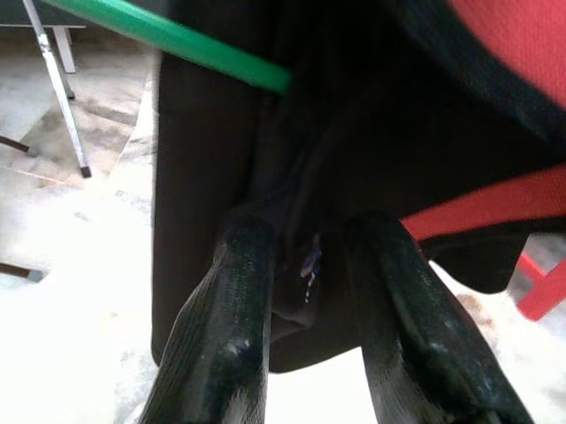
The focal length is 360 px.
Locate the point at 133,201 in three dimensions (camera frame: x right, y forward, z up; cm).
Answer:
(-42.8, 98.3, 2.8)

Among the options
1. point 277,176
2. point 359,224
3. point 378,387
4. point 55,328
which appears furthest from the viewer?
point 55,328

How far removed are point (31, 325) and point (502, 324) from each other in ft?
3.82

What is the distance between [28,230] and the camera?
0.87m

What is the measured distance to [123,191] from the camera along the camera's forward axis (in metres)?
1.00

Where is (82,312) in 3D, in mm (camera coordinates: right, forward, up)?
(-449, 775, -220)

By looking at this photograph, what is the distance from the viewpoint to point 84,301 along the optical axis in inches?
31.09

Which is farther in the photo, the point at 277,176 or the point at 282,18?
the point at 277,176

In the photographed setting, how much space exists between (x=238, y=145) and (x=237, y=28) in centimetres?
3.3

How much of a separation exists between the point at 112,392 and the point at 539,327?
109.1 cm

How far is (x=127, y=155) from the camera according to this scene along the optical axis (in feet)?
3.57

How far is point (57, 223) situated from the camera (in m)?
0.90

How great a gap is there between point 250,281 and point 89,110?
4.400 ft

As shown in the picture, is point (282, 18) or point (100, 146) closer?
point (282, 18)

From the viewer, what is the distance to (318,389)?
777 mm

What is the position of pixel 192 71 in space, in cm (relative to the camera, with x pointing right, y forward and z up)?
(-2.6, 9.8, 3.9)

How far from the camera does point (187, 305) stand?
6.6cm

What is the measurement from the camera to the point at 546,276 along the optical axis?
97.9 centimetres

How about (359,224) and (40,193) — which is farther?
(40,193)

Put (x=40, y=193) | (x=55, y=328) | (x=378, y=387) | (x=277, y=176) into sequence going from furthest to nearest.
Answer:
(x=40, y=193)
(x=55, y=328)
(x=277, y=176)
(x=378, y=387)

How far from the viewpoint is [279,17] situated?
0.09 m

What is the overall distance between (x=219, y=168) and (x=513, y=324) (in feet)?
3.76
